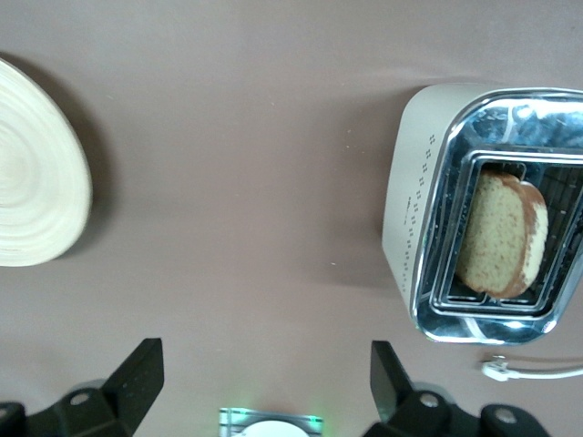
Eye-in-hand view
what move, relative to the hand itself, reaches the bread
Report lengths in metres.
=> 0.190 m to the right / 0.022 m up / 0.134 m forward
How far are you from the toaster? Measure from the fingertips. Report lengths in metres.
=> around 0.229 m
